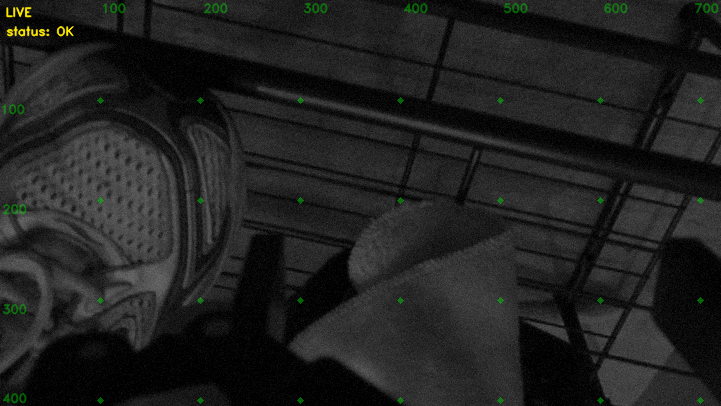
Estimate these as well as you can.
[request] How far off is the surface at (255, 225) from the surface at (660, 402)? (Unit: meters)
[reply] 0.474 m
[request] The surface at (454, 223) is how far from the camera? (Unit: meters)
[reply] 0.278 m
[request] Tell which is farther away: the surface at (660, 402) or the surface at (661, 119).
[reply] The surface at (660, 402)
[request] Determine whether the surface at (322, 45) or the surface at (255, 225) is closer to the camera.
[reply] The surface at (322, 45)
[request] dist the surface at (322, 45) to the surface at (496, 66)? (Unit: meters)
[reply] 0.144 m
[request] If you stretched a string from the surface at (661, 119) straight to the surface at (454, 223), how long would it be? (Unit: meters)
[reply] 0.376 m
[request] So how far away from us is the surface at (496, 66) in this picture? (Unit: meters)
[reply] 0.573 m
